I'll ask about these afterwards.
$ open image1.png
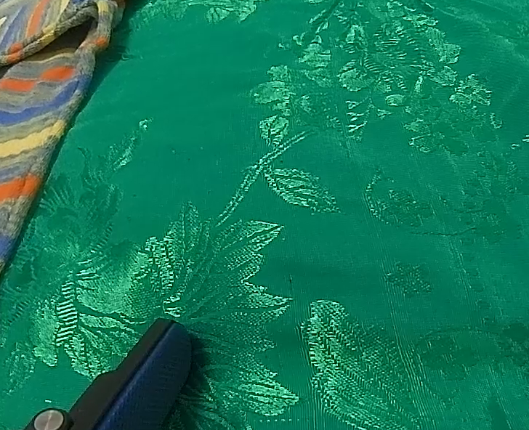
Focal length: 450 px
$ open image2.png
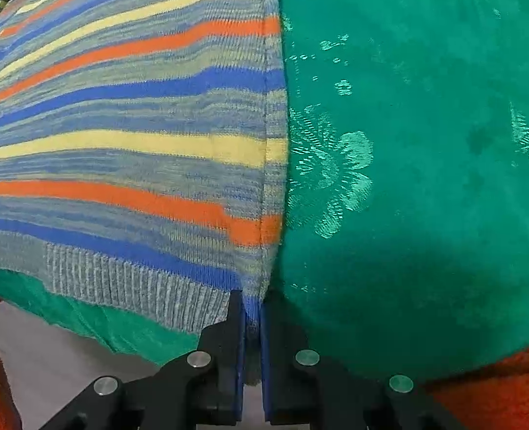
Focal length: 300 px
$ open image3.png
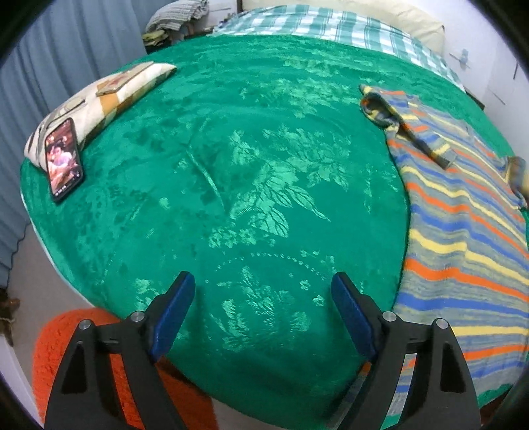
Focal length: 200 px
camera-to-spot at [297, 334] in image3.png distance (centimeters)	11.2
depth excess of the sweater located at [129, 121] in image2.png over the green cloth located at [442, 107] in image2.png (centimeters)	2.0
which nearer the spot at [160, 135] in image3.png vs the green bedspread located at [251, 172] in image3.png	green bedspread located at [251, 172] in image3.png
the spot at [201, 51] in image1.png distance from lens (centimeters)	21.4
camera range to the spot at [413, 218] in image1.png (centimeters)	12.6
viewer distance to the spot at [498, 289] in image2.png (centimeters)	10.0
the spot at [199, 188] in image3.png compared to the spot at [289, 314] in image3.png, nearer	spot at [289, 314] in image3.png
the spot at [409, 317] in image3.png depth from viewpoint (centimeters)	10.3
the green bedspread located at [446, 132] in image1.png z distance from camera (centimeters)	14.3
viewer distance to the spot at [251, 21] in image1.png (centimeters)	22.3
